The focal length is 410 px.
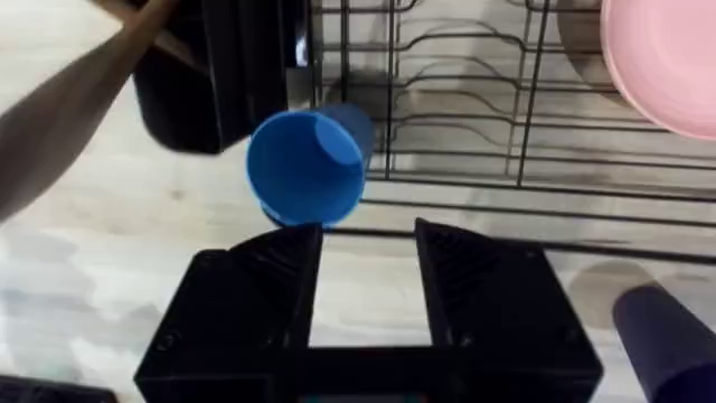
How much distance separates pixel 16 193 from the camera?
0.17 m

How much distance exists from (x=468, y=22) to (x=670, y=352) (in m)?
0.29

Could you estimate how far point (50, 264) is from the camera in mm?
479

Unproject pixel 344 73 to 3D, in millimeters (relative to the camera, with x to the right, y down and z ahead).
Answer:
(-16, -102, 340)

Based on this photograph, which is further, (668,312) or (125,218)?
(125,218)

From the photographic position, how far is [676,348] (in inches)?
11.70

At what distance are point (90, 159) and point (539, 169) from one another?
0.43m

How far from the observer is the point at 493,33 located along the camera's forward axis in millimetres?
313

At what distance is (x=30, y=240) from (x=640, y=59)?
2.027ft

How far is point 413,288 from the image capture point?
41.5 cm

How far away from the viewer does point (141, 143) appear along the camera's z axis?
1.308 feet

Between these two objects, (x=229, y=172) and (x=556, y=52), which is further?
(x=229, y=172)

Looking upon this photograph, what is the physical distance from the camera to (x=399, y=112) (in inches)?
13.65

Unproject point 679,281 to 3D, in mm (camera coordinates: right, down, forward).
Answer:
(286, 78, 369)

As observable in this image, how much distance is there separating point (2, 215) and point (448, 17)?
0.30 meters

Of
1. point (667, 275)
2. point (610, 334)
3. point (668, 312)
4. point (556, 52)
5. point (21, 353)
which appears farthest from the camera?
point (21, 353)

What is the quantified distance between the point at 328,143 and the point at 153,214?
217mm

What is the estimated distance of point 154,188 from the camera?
1.366 feet

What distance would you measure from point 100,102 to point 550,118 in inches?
12.16

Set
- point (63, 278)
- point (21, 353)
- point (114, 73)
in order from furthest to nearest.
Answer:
point (21, 353), point (63, 278), point (114, 73)

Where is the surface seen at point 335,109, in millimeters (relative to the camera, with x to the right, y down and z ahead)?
(-19, -58, 276)

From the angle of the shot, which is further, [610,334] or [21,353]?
[21,353]

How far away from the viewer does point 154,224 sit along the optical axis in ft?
1.42
